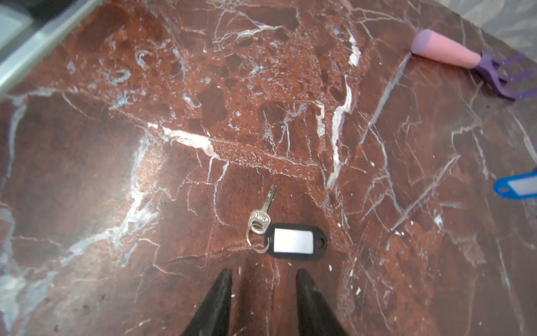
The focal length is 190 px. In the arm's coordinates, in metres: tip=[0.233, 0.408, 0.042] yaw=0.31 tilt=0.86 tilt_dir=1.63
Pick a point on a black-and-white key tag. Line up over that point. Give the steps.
Black-and-white key tag: pixel (297, 240)
Going straight down, the gripper lands at: (246, 270)
Error right in the image ≈ 0.037 m
Error up in the image ≈ 0.017 m
Image right, in the arm's axes = (cos(yaw), sin(yaw)) = (cos(0.31), sin(0.31)) = (0.952, 0.305)
Image up, in the arm's axes = (-sin(yaw), cos(yaw)) = (-0.305, 0.952)
Move = error right * image right + error up * image up = 0.037 * (0.952, 0.305) + 0.017 * (-0.305, 0.952) = (0.030, 0.027) m
Target = tip + move = (0.233, 0.408) + (0.030, 0.027) = (0.263, 0.435) m
Length of the move = sqrt(0.030^2 + 0.027^2) = 0.040 m
Lined up before the move (within 0.02 m)? 0.040 >= 0.02, so no
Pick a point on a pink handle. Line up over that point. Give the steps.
Pink handle: pixel (433, 46)
Going straight down, the gripper lands at: (246, 270)
Error right in the image ≈ 0.231 m
Error up in the image ≈ 0.232 m
Image right, in the arm's axes = (cos(yaw), sin(yaw)) = (cos(0.31), sin(0.31)) = (0.952, 0.305)
Image up, in the arm's axes = (-sin(yaw), cos(yaw)) = (-0.305, 0.952)
Move = error right * image right + error up * image up = 0.231 * (0.952, 0.305) + 0.232 * (-0.305, 0.952) = (0.149, 0.291) m
Target = tip + move = (0.233, 0.408) + (0.149, 0.291) = (0.382, 0.699) m
Length of the move = sqrt(0.149^2 + 0.291^2) = 0.327 m
Lined up before the move (within 0.02 m)? 0.327 >= 0.02, so no
